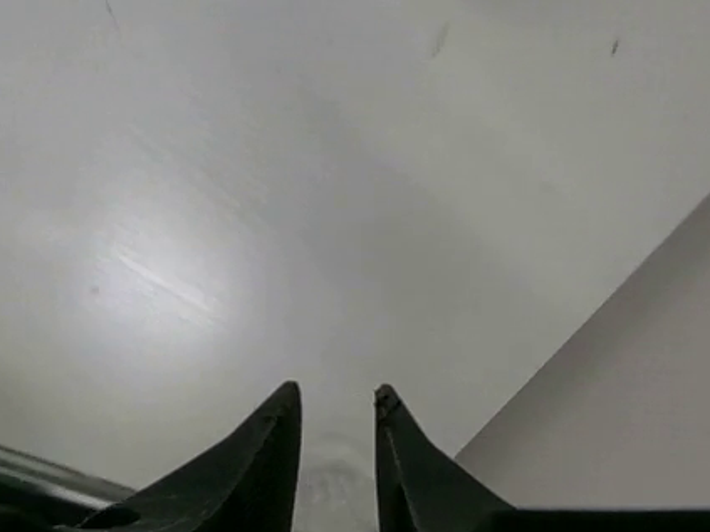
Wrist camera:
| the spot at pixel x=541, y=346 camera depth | 0.477 m |
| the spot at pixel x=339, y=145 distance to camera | 0.359 m |
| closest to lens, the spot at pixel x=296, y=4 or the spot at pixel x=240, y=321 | The spot at pixel x=296, y=4 |
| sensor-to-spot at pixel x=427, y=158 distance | 0.378 m |
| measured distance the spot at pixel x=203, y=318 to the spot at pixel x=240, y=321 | 0.022 m |
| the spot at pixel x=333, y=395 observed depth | 0.441 m |
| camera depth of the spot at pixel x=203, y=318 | 0.384 m |
